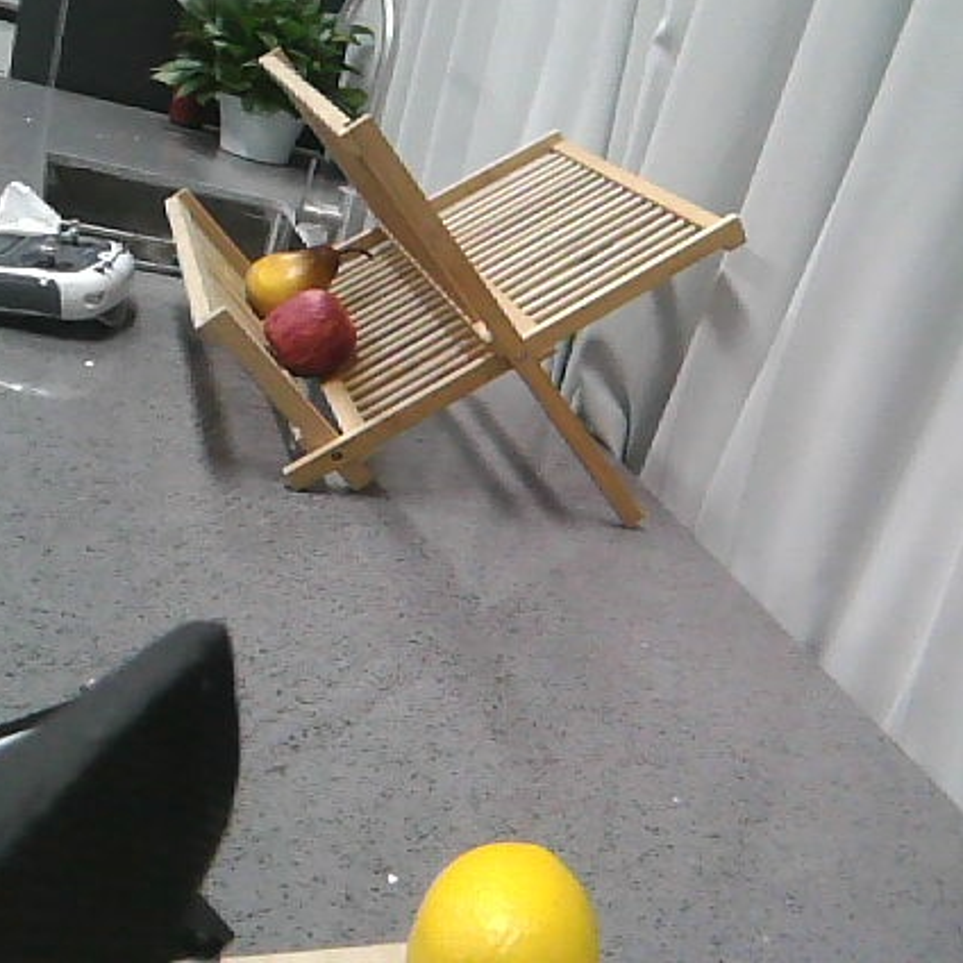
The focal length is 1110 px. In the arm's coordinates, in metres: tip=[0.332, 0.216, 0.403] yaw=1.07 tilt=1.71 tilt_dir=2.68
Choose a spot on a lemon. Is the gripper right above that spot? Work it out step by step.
Lemon: pixel (507, 905)
Where the gripper would land: below the picture
Error right in the picture ~ 0.014 m
Error up in the picture ~ 0.218 m
Picture right, in the arm's axes = (cos(yaw), sin(yaw)) = (cos(1.07), sin(1.07)) = (0.480, 0.877)
Picture up, in the arm's axes = (-sin(yaw), cos(yaw)) = (-0.877, 0.480)
Move = error right * picture right + error up * picture up = 0.014 * (0.480, 0.877) + 0.218 * (-0.877, 0.480) = (-0.184, 0.117) m
New position = tip + move = (0.332, 0.216) + (-0.184, 0.117) = (0.148, 0.333) m
Length of the move = sqrt((-0.184)**2 + 0.117**2) = 0.218 m
Lined up (within 0.02 m)? 0.218 >= 0.02, so no
